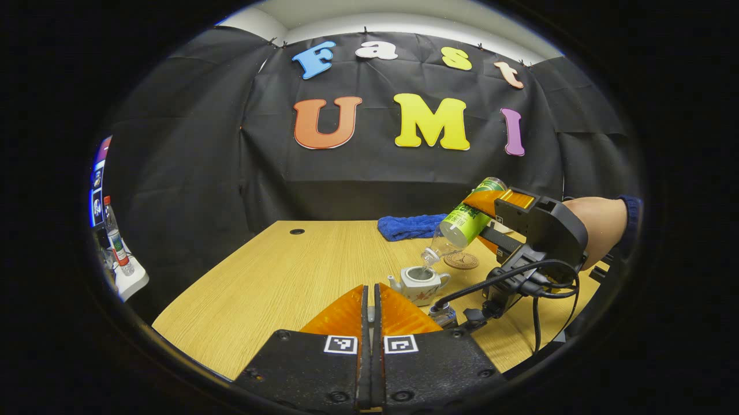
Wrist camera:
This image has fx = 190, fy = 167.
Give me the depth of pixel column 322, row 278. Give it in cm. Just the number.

33.6

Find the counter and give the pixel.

column 277, row 271

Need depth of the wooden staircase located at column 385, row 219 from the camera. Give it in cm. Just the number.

Not visible.

